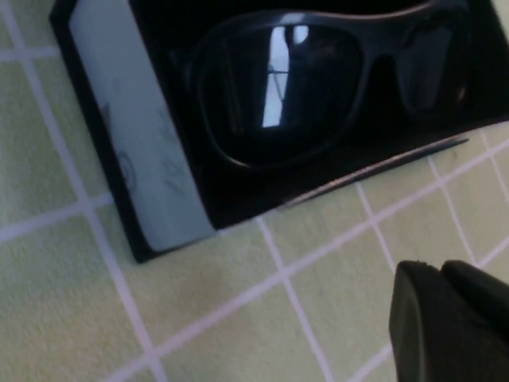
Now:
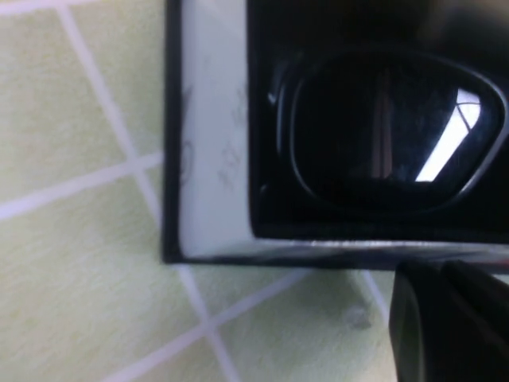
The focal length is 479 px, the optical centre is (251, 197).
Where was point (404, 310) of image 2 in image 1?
on the gripper
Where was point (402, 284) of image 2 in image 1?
on the gripper
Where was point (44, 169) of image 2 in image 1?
out of view
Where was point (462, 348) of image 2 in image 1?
on the gripper
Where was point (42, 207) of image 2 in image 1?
out of view
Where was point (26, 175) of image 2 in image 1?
out of view
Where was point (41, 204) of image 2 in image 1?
out of view
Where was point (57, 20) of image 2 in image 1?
out of view
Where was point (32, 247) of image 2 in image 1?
out of view
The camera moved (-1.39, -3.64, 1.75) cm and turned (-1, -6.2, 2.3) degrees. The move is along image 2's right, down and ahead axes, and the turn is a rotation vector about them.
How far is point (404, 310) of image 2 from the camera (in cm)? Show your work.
Match in image 1: it moves with the camera, so can't triangulate
Estimated depth ≈ 9.9 cm
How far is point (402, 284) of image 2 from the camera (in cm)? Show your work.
Match in image 1: it moves with the camera, so can't triangulate
Estimated depth ≈ 10.4 cm
